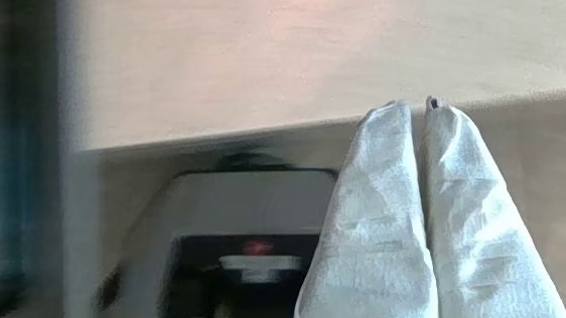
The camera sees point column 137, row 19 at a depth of 0.430 metres.
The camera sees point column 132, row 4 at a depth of 0.431 metres.
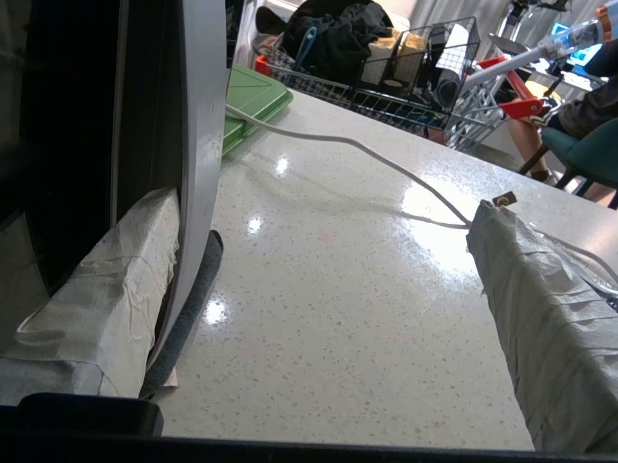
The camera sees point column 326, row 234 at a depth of 0.436 metres.
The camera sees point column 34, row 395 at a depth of 0.061 metres.
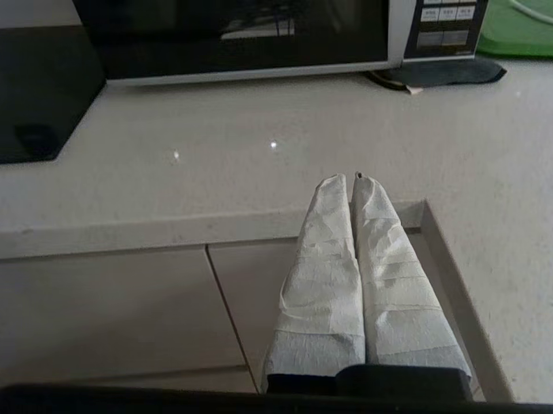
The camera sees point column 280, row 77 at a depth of 0.535 metres.
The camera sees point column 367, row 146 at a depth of 0.401 metres.
